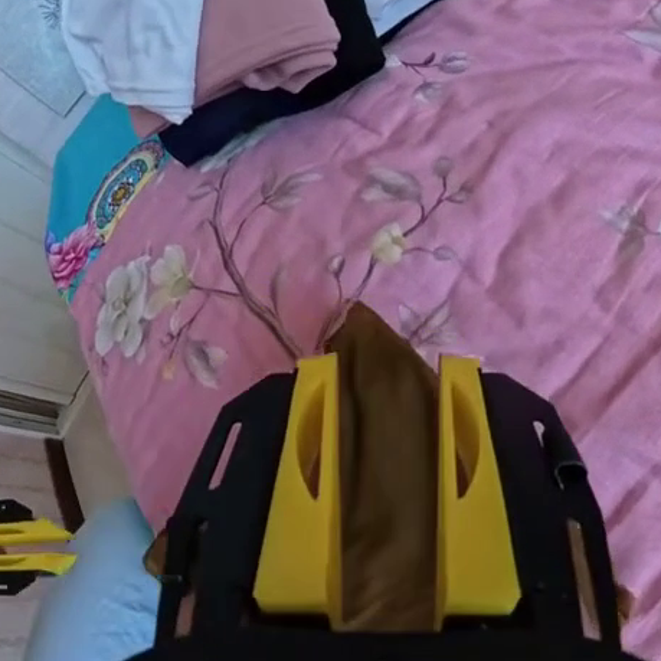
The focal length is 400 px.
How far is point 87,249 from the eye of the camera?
1.789ft

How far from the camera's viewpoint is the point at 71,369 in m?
1.426

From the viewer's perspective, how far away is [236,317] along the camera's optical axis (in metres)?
0.323

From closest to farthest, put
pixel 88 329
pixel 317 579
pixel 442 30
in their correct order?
pixel 317 579, pixel 442 30, pixel 88 329

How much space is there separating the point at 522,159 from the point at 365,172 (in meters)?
0.124

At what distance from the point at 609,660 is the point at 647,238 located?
251 mm

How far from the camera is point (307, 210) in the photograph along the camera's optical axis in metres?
0.324

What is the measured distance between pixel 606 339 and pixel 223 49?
0.348 meters

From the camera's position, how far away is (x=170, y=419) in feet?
1.103

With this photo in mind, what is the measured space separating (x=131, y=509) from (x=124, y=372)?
0.156 meters

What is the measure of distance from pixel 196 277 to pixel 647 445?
37.2 centimetres

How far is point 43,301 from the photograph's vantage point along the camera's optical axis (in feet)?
3.893

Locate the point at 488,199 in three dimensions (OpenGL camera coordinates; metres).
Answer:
(0.106, 0.091, -0.254)

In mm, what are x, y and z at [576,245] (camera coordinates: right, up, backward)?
(152, 56, -219)

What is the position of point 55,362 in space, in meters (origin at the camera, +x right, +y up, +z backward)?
(-1.058, -0.104, -1.362)

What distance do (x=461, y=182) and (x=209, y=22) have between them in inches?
9.49

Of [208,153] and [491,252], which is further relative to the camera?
[208,153]

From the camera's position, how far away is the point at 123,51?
0.297m

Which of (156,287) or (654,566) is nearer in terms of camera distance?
(654,566)

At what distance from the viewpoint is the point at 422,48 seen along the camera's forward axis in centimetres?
33.7

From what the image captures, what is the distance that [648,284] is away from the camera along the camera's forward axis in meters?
0.192

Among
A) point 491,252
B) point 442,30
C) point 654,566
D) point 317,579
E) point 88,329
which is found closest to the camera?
point 317,579
